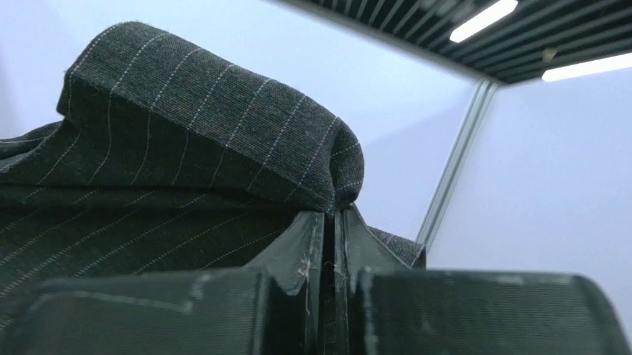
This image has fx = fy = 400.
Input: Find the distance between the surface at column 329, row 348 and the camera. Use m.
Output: around 0.117 m
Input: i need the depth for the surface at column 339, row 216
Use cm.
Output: around 12.0 cm
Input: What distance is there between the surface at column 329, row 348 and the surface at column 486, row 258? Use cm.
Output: around 66.5 cm
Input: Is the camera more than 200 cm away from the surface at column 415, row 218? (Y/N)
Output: N
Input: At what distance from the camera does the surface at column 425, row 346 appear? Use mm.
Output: around 31 mm
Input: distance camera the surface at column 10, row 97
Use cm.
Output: around 87.4 cm
